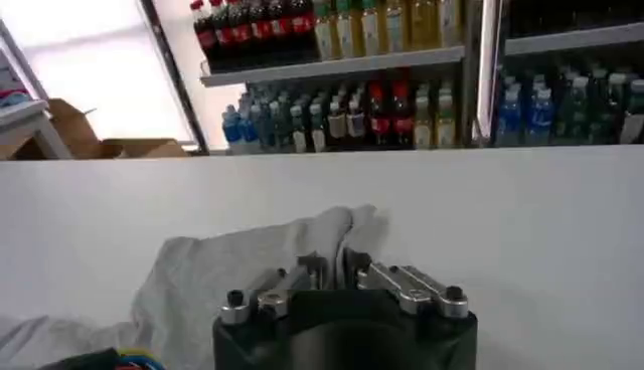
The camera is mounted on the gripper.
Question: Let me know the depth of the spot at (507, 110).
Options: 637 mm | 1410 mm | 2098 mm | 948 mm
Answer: 948 mm

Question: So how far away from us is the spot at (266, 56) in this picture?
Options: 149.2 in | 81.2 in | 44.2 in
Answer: 44.2 in

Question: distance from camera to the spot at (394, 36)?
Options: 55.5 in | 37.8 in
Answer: 37.8 in

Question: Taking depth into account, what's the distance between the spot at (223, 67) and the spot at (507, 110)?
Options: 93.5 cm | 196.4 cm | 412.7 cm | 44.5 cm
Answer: 93.5 cm

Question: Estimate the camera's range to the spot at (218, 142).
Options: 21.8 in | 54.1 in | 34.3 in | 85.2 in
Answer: 85.2 in

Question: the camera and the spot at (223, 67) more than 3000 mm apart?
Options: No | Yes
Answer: No

